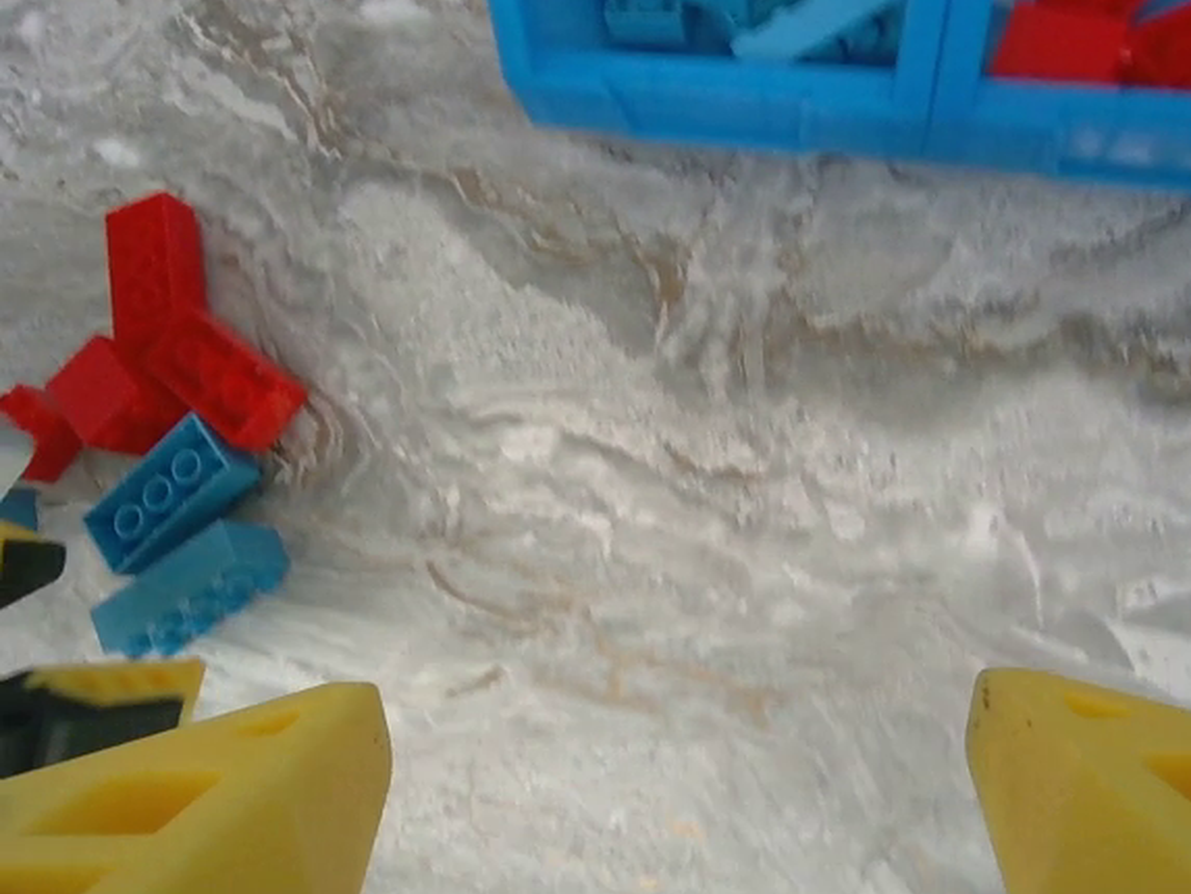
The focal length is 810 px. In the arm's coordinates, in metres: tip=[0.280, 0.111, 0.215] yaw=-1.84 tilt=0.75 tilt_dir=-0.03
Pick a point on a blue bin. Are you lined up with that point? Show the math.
Blue bin: at (728, 98)
Spot straight below the gripper: (802, 666)
Offset right in the picture ~ -0.008 m
Offset up in the picture ~ 0.189 m
Picture right, in the arm's axes = (cos(yaw), sin(yaw)) = (cos(-1.84), sin(-1.84)) = (-0.266, -0.964)
Picture up, in the arm's axes = (-sin(yaw), cos(yaw)) = (0.964, -0.266)
Move = offset right * picture right + offset up * picture up = -0.008 * (-0.266, -0.964) + 0.189 * (0.964, -0.266) = (0.184, -0.043) m
New position = tip + move = (0.280, 0.111) + (0.184, -0.043) = (0.464, 0.068) m
Length of the move = sqrt(0.184**2 + (-0.043)**2) = 0.189 m
Lined up (within 0.02 m)? 0.189 >= 0.02, so no
